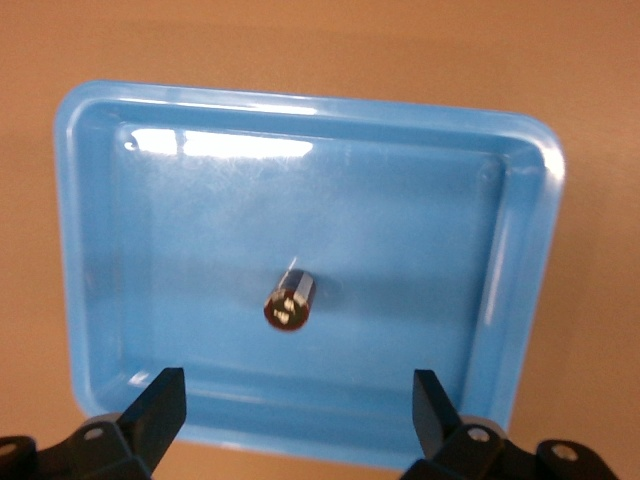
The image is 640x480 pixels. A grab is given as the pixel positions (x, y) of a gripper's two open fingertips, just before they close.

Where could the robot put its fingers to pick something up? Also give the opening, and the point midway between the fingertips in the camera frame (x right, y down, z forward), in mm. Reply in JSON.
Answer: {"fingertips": [[260, 282], [326, 309]], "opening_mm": 51, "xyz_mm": [-22, 37, 280]}

